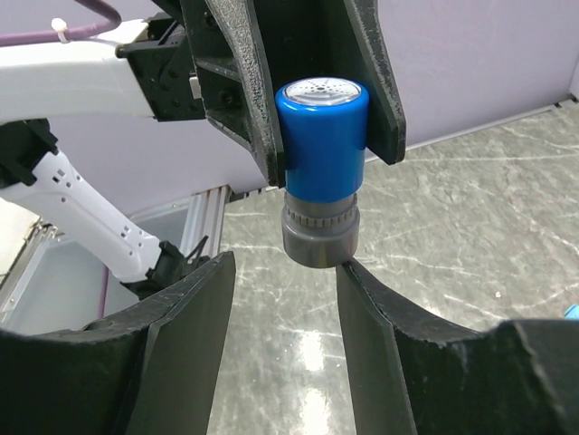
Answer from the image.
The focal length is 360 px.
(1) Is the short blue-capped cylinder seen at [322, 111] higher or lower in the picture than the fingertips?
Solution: higher
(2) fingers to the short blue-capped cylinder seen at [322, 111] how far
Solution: ~7.2 centimetres
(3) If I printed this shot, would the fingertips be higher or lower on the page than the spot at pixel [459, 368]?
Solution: higher
